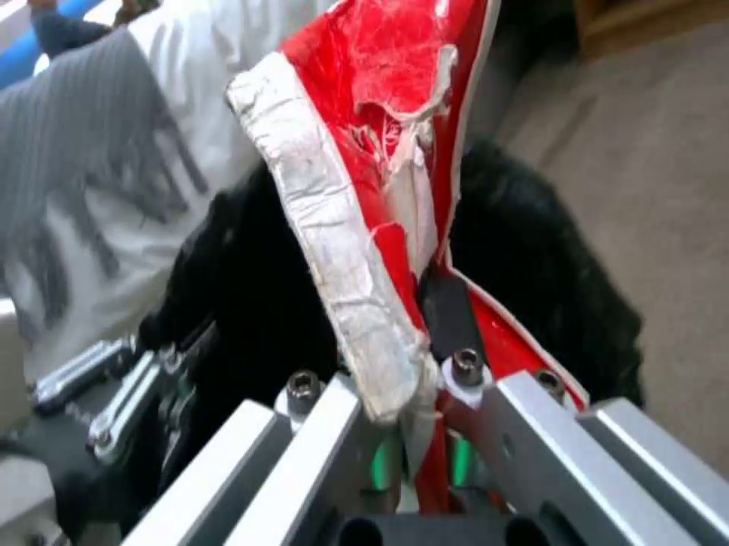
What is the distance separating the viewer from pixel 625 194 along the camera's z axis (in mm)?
643

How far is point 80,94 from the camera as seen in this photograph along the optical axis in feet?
1.498

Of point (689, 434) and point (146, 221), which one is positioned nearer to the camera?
point (689, 434)

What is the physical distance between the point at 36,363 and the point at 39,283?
0.071 metres

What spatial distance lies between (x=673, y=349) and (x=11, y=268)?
30.17 inches

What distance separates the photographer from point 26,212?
423mm

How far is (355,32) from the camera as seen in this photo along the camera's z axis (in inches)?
4.99

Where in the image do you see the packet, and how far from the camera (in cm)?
(365,152), 11.4 cm

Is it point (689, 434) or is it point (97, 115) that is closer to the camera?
point (689, 434)

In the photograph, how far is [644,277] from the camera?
0.516 m

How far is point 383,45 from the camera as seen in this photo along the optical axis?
0.124 metres

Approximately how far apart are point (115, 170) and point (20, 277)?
0.136 meters

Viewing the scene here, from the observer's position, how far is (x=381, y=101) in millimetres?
118

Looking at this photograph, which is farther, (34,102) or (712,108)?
(712,108)

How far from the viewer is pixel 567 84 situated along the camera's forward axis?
1.052 m

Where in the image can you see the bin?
(547,265)

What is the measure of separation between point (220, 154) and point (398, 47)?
0.469m

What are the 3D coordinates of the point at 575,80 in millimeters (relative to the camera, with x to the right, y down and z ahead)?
(596, -412, 1043)

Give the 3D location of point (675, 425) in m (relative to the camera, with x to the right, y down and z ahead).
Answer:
(0.322, 0.118, 0.382)
